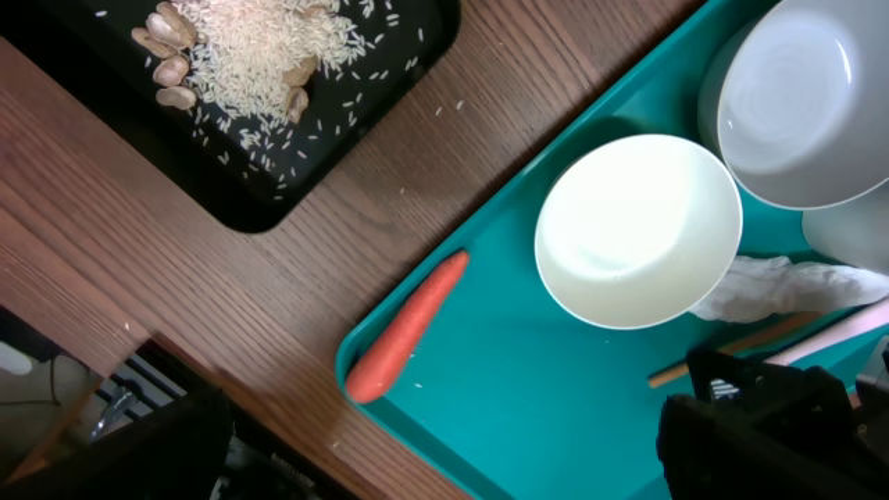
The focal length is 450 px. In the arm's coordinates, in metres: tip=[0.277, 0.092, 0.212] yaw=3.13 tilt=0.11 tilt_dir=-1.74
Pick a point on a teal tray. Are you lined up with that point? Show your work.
Teal tray: at (529, 417)
Spot straight below the gripper: (440, 189)
Offset right in the image ≈ 0.073 m
Offset up in the image ≈ -0.186 m
Image right, in the arm's axes = (cos(yaw), sin(yaw)) = (cos(3.13), sin(3.13)) = (-1.000, 0.012)
Image up, in the arm's axes = (-sin(yaw), cos(yaw)) = (-0.012, -1.000)
Move = offset right · image right + offset up · image up = 0.073 · (-1.000, 0.012) + (-0.186) · (-0.012, -1.000) = (-0.071, 0.187) m
New position = tip + move = (0.277, 0.092) + (-0.071, 0.187) = (0.206, 0.279) m
Length of the move = √((-0.071)² + 0.187²) = 0.200 m
Lined up (within 0.02 m)? 0.200 ≥ 0.02, so no
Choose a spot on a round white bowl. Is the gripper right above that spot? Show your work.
Round white bowl: at (795, 120)
Spot straight below the gripper: (440, 189)
Offset right in the image ≈ 0.221 m
Offset up in the image ≈ 0.048 m
Image right, in the arm's axes = (cos(yaw), sin(yaw)) = (cos(3.13), sin(3.13)) = (-1.000, 0.012)
Image up, in the arm's axes = (-sin(yaw), cos(yaw)) = (-0.012, -1.000)
Move = offset right · image right + offset up · image up = 0.221 · (-1.000, 0.012) + 0.048 · (-0.012, -1.000) = (-0.222, -0.045) m
New position = tip + move = (0.277, 0.092) + (-0.222, -0.045) = (0.055, 0.047) m
Length of the move = √((-0.222)² + (-0.045)²) = 0.227 m
Lined up (within 0.02 m)? 0.227 ≥ 0.02, so no
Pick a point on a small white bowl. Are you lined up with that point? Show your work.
Small white bowl: at (636, 236)
Spot straight below the gripper: (440, 189)
Offset right in the image ≈ 0.132 m
Offset up in the image ≈ -0.028 m
Image right, in the arm's axes = (cos(yaw), sin(yaw)) = (cos(3.13), sin(3.13)) = (-1.000, 0.012)
Image up, in the arm's axes = (-sin(yaw), cos(yaw)) = (-0.012, -1.000)
Move = offset right · image right + offset up · image up = 0.132 · (-1.000, 0.012) + (-0.028) · (-0.012, -1.000) = (-0.132, 0.030) m
New position = tip + move = (0.277, 0.092) + (-0.132, 0.030) = (0.145, 0.122) m
Length of the move = √((-0.132)² + 0.030²) = 0.135 m
Lined up (within 0.02 m)? 0.135 ≥ 0.02, so no
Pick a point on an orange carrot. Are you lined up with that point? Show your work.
Orange carrot: at (378, 368)
Spot straight below the gripper: (440, 189)
Offset right in the image ≈ -0.043 m
Offset up in the image ≈ -0.121 m
Image right, in the arm's axes = (cos(yaw), sin(yaw)) = (cos(3.13), sin(3.13)) = (-1.000, 0.012)
Image up, in the arm's axes = (-sin(yaw), cos(yaw)) = (-0.012, -1.000)
Move = offset right · image right + offset up · image up = -0.043 · (-1.000, 0.012) + (-0.121) · (-0.012, -1.000) = (0.044, 0.120) m
New position = tip + move = (0.277, 0.092) + (0.044, 0.120) = (0.321, 0.212) m
Length of the move = √(0.044² + 0.120²) = 0.128 m
Lined up (within 0.02 m)? 0.128 ≥ 0.02, so no
